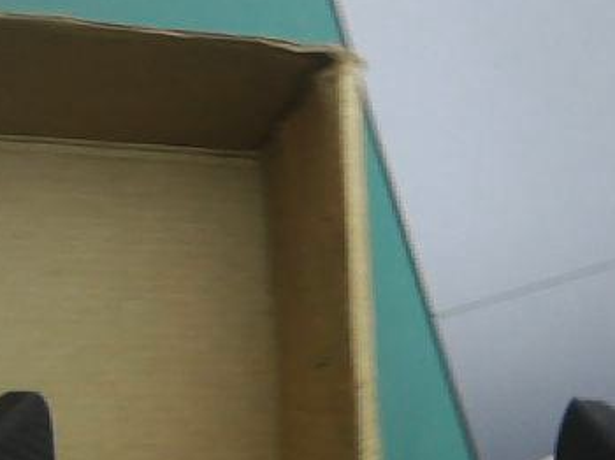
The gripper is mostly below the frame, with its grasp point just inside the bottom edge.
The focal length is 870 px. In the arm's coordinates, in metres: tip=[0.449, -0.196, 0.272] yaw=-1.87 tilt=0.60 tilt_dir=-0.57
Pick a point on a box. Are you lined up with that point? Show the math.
Box: at (108, 218)
Going straight down, the gripper lands at: (196, 430)
Gap right in the image ≈ -0.034 m
Gap up in the image ≈ 0.074 m
Image right, in the arm's axes = (cos(yaw), sin(yaw)) = (cos(-1.87), sin(-1.87)) = (-0.295, -0.956)
Image up, in the arm's axes = (-sin(yaw), cos(yaw)) = (0.956, -0.295)
Move = gap right * image right + gap up * image up = -0.034 * (-0.295, -0.956) + 0.074 * (0.956, -0.295) = (0.081, 0.011) m
New position = tip + move = (0.449, -0.196) + (0.081, 0.011) = (0.530, -0.185) m
Length of the move = sqrt(0.081^2 + 0.011^2) = 0.082 m
Lined up (within 0.02 m)? 0.082 >= 0.02, so no
